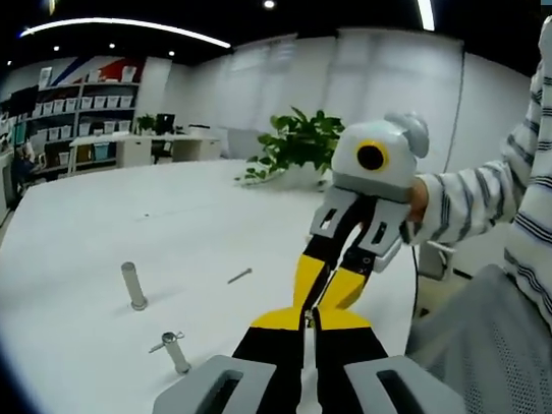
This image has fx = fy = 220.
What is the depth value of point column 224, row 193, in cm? about 72.7 cm
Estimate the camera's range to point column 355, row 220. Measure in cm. about 19.2 cm
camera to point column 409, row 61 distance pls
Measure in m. about 1.787 m
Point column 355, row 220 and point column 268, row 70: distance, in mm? about 3699 mm
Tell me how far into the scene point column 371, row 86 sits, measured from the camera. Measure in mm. about 2167 mm
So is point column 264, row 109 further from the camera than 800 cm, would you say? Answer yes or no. no
